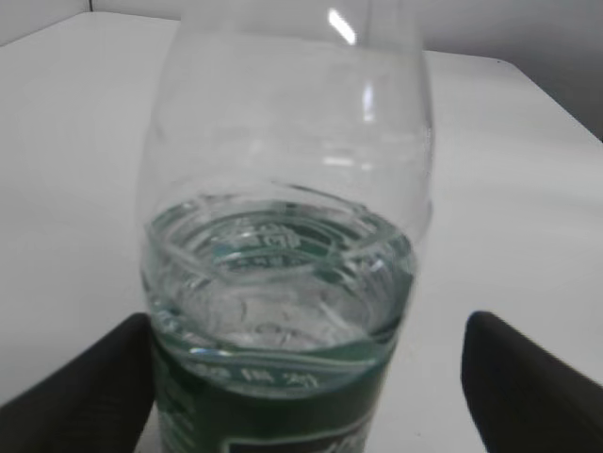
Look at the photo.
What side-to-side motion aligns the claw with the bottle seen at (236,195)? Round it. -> The arm's lateral step to align the jaws with the bottle is 4 cm left.
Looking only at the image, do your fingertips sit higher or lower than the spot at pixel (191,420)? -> The fingertips are higher in the image.
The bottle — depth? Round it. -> The depth of the bottle is 29 cm.
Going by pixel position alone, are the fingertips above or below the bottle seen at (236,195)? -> In the photo, the fingertips are below the bottle seen at (236,195).
